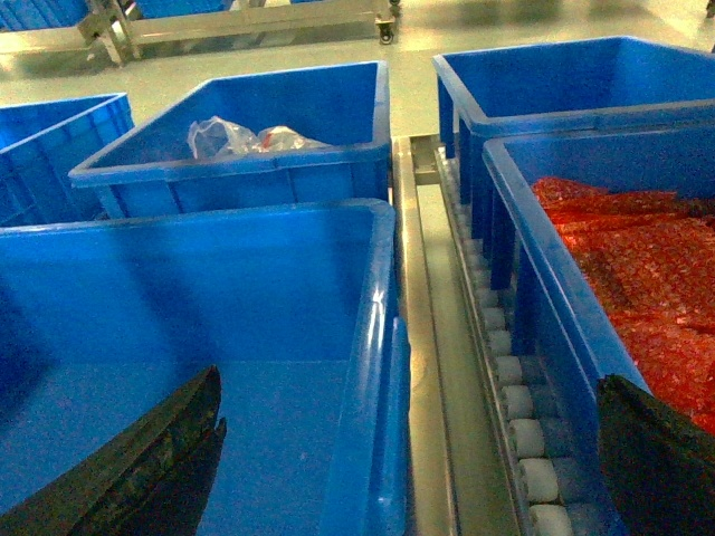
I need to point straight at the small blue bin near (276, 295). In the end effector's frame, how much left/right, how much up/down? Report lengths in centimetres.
Left: 8.9 cm, down: 13.3 cm.

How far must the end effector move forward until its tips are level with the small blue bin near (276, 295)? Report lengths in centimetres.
24.2 cm.

